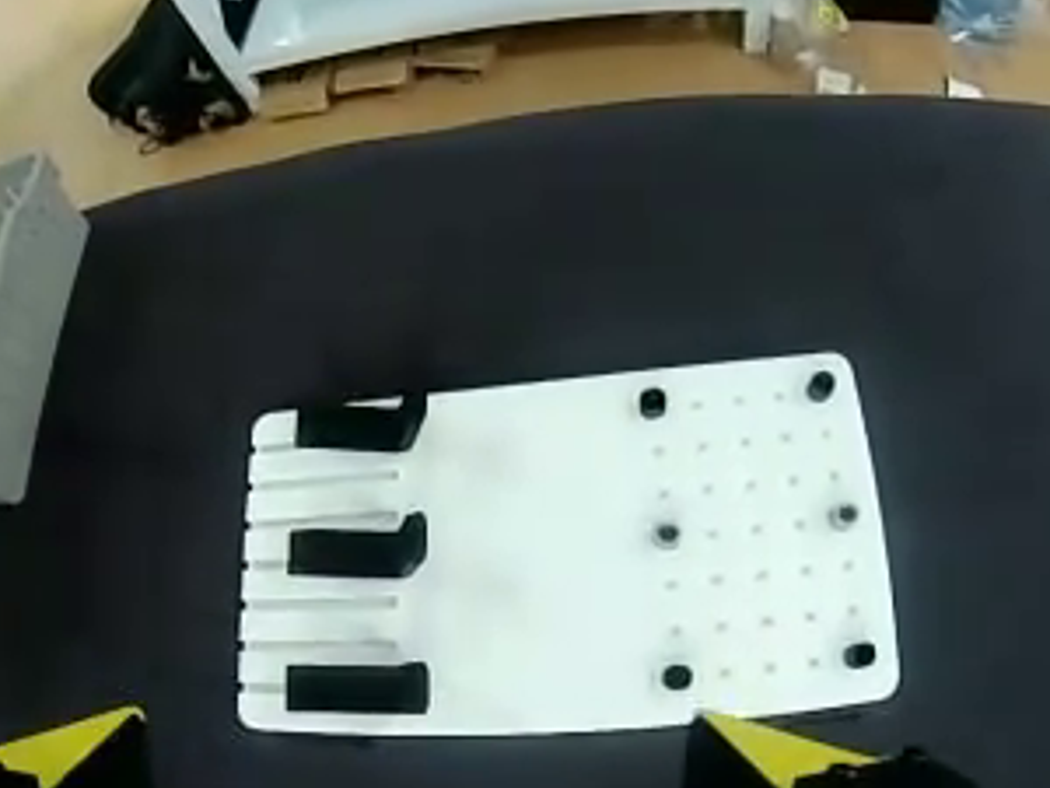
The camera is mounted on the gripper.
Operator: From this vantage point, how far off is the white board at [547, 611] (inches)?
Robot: Around 12.2 in.
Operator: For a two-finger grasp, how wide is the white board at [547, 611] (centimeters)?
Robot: 15.6 cm, roughly.
